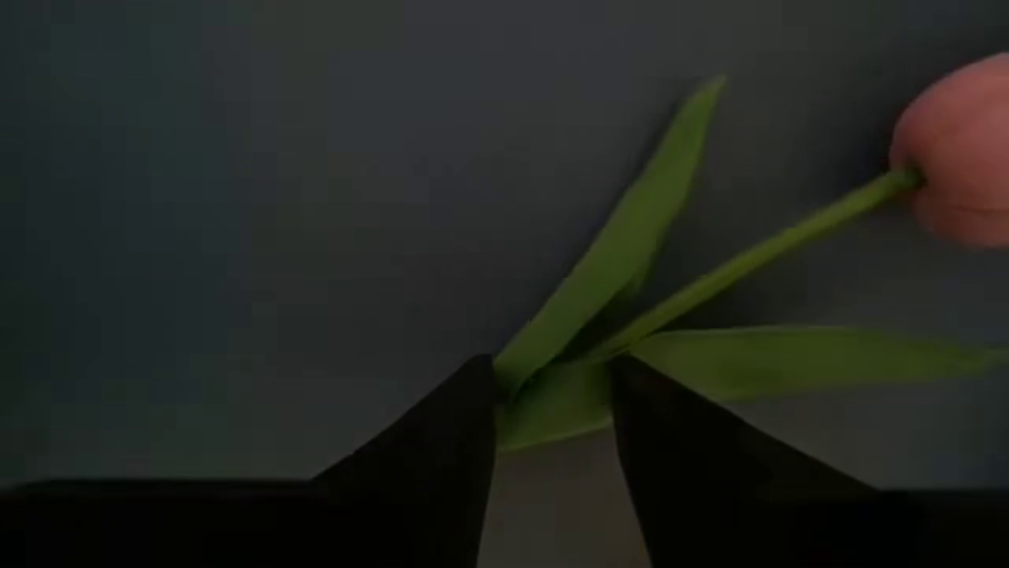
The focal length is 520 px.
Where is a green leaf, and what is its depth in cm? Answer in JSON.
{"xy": [621, 251], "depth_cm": 10.8}
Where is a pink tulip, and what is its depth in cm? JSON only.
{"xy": [951, 134], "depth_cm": 8.8}
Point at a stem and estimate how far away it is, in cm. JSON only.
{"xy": [899, 180], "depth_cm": 9.7}
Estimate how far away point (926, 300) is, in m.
0.113
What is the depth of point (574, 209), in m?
0.108
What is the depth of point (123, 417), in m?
0.125
